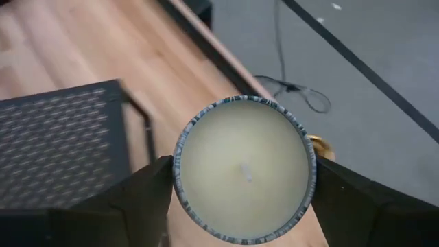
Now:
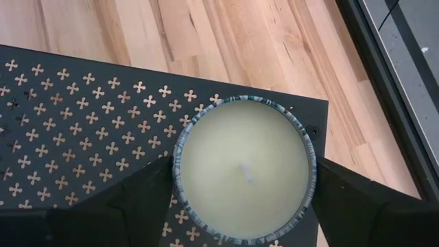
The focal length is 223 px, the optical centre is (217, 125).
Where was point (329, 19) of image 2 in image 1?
[169, 31]
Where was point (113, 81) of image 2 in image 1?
out of view
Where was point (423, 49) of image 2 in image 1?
[319, 20]
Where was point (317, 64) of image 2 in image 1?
[169, 62]
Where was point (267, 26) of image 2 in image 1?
[127, 50]
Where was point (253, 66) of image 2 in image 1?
[125, 80]
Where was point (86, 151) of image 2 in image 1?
out of view
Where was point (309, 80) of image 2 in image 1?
[167, 74]
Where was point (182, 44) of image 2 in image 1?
[72, 83]
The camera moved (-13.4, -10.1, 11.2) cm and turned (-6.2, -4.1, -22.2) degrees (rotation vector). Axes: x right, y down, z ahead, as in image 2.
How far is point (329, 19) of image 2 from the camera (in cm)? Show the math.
Match in image 1: (169, 31)
Lens distortion: small
Without the rotation = (169, 31) rotated by (6.2, 4.1, 22.2) degrees = (228, -6)
Disparity in x = 228 − 329 = -101 px
Pixels from centre = 228 − 217 = 11 px
Depth = (focal length × move right − pixels from centre × move ahead) ÷ disparity = (223 × (-13.4) − 11 × 11.2) ÷ (-101) = (-2988.2 − 123.2) ÷ (-101) = -3111.4 ÷ (-101) = 30.8 cm
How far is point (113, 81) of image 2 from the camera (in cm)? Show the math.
Match in image 1: out of view, so can't triangulate
Depth by eye ≈ 13.9 cm
